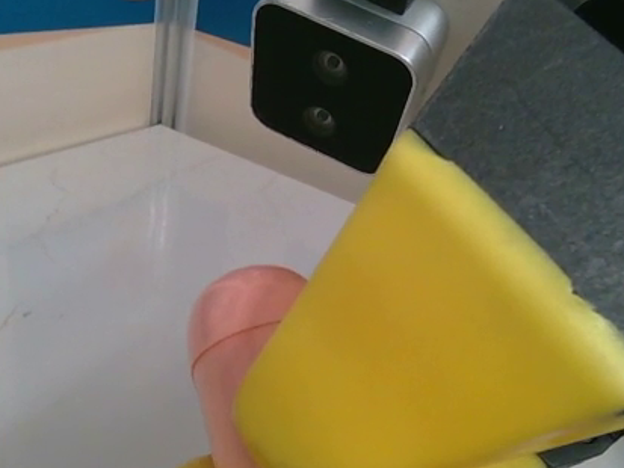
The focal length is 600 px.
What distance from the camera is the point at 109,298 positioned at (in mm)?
476

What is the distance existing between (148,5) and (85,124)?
18.1 centimetres

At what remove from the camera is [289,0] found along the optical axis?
5.40 inches

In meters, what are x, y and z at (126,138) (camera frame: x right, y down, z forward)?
(-0.242, -0.124, 0.774)

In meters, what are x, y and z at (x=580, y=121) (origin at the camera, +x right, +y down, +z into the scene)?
(0.030, -0.012, 0.067)

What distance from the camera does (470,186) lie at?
2.40 inches

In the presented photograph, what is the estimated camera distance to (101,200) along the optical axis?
0.620 m

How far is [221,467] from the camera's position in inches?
2.87

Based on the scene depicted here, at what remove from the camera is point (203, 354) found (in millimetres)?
81

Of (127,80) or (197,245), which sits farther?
(127,80)

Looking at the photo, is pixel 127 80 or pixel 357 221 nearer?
pixel 357 221

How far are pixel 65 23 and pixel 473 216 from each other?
74.5cm

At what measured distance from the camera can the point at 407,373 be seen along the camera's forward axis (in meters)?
0.060

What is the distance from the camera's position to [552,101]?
68 millimetres

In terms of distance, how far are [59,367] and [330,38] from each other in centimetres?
34.2

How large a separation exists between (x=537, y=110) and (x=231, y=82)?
81.2cm

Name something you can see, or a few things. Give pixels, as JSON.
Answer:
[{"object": "charging case", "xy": [250, 340]}]

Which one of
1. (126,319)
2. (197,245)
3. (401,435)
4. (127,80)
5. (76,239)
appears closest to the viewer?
(401,435)
